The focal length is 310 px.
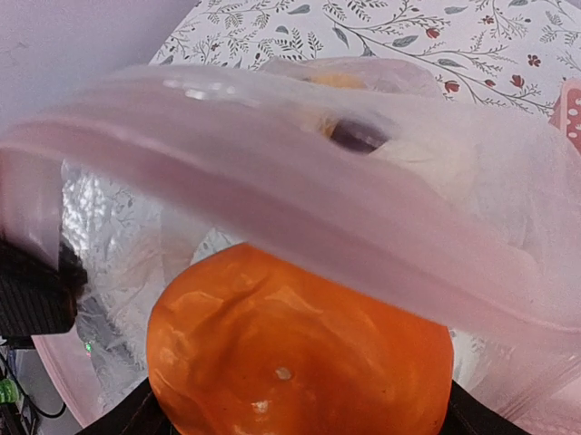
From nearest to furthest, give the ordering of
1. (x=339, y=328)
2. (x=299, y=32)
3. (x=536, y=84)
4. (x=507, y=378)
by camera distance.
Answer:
(x=339, y=328) → (x=507, y=378) → (x=536, y=84) → (x=299, y=32)

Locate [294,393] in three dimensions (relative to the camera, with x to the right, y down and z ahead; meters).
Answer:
(0.001, 0.040, 0.061)

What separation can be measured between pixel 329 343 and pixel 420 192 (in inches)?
8.72

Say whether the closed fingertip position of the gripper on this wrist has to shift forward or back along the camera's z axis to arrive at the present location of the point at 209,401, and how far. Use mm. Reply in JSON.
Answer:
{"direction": "back", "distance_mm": 32}

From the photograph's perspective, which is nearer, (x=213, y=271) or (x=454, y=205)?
(x=213, y=271)

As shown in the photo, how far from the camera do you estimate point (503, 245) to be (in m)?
0.225

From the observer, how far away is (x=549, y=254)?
8.05 inches

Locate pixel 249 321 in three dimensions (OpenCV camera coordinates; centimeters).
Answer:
(-1.0, 2.5, 7.0)

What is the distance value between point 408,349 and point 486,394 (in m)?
0.235

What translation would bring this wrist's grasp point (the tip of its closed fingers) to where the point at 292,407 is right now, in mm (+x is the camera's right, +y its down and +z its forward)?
(-1, -10, -34)

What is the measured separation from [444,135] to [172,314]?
27.1 centimetres

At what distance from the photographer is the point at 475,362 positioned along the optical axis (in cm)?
21.4

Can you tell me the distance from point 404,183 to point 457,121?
8.3cm

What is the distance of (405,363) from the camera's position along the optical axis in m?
0.062

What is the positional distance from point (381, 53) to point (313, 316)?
314 millimetres

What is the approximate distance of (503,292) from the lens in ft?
0.708

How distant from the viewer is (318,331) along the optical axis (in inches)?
2.64

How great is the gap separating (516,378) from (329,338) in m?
0.254

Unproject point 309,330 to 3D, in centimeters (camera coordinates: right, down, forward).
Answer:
(0.4, 2.6, 6.8)

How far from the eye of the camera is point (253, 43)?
14.26 inches

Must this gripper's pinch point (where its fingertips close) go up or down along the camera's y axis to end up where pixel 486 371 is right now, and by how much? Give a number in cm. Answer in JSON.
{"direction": "down", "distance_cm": 8.2}

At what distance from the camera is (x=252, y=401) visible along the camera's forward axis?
0.061 meters

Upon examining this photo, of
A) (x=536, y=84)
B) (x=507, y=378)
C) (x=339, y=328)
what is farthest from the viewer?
(x=536, y=84)

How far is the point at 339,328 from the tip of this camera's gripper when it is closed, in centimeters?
3.9

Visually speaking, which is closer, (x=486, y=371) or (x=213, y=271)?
(x=213, y=271)

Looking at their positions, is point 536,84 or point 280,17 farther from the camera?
point 280,17

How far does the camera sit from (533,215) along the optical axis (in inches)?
8.55
